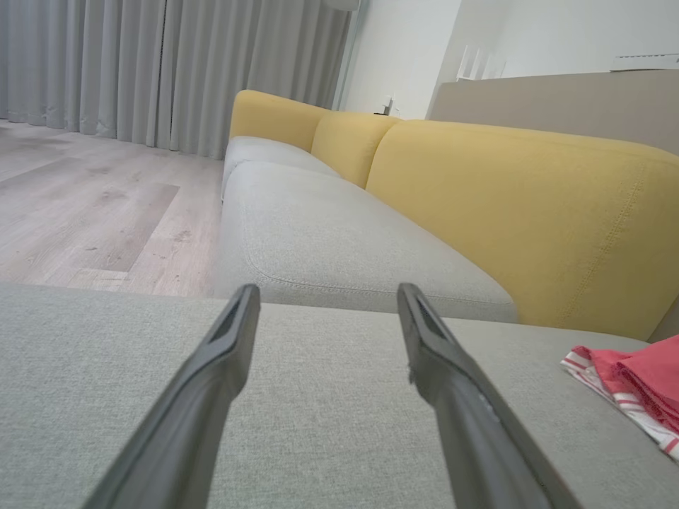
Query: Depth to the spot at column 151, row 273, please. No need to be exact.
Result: Its depth is about 107 cm.
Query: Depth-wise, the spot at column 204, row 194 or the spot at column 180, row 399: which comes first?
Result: Looks like the spot at column 180, row 399.
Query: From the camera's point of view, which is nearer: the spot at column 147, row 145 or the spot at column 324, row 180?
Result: It looks like the spot at column 324, row 180 is nearer.
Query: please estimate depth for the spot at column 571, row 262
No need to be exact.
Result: The camera is 66 cm from the spot at column 571, row 262.
